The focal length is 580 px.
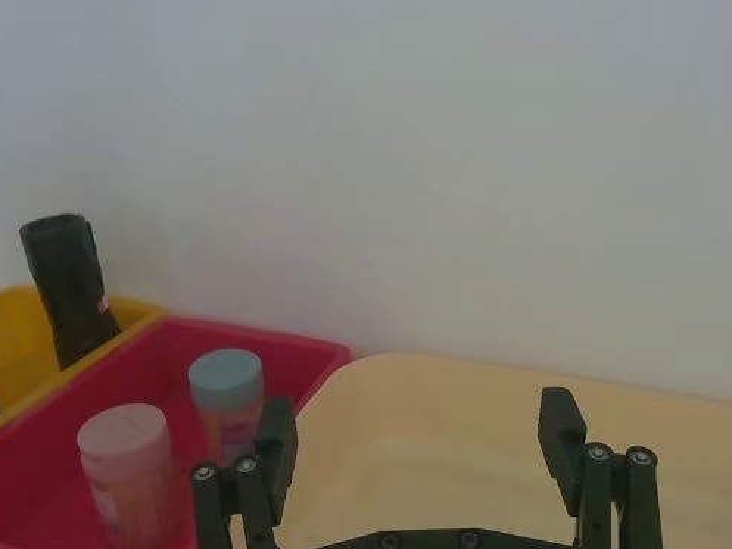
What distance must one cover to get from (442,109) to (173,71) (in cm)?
20.6

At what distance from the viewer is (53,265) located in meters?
0.43

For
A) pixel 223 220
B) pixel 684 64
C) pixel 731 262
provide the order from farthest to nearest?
1. pixel 223 220
2. pixel 731 262
3. pixel 684 64

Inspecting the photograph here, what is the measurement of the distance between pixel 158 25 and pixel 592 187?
321 millimetres

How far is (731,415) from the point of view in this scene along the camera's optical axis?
35.6 cm

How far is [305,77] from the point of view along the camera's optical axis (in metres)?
0.40

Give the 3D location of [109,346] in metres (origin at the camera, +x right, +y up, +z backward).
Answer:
(-0.198, -0.056, -0.454)

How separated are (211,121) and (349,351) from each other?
200 millimetres

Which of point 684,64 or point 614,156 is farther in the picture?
point 614,156

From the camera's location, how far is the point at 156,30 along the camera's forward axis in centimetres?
42.8

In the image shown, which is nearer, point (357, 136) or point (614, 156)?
point (614, 156)

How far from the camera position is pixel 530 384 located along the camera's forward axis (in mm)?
396

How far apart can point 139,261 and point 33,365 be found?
16.2 cm

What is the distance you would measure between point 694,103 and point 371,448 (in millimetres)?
308

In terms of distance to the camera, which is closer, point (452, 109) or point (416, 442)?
point (452, 109)

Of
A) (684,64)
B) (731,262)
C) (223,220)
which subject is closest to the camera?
(684,64)

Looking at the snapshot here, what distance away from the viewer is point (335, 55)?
0.38 meters

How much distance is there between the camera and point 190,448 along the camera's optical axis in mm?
439

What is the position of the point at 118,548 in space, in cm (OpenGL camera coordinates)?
(-15.2, -16.9, -35.3)

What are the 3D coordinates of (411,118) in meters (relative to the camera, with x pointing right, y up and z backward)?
(0.030, 0.101, -0.379)

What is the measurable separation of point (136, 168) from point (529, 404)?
1.170ft

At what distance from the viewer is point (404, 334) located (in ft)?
1.45

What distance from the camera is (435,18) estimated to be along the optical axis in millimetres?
346
